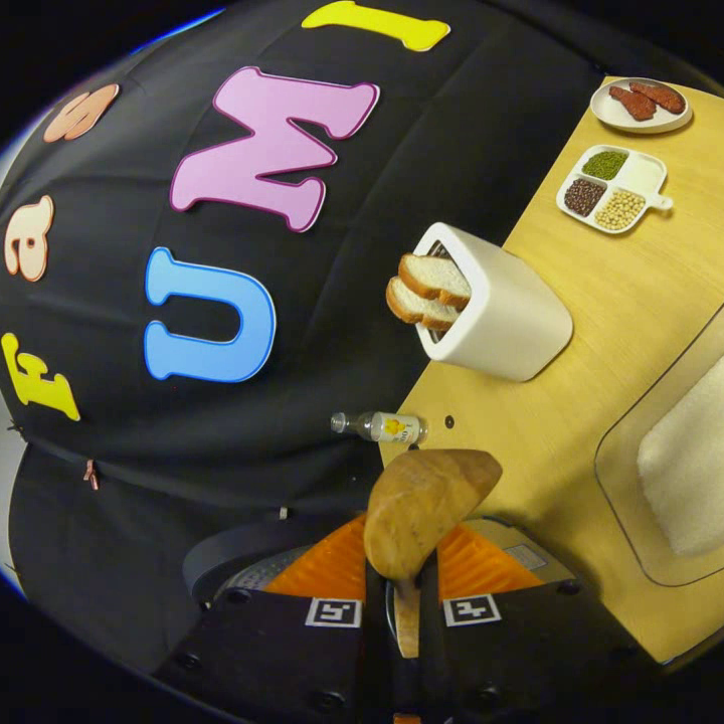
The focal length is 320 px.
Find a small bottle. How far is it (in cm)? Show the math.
Position in the image: (379, 425)
Edges: (330, 422), (426, 431)
Size in pixels = √((426 - 330)² + (431 - 422)²) = 96 px
Physical size ≈ 20.0 cm
Distance from the camera = focal length · physical size / size in pixels = 320 · 20.0 / 96 = 66.7 cm
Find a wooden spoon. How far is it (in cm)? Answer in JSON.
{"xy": [432, 486], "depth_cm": 9.8}
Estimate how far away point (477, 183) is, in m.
0.526
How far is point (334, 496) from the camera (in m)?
0.977
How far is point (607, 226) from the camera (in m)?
0.317
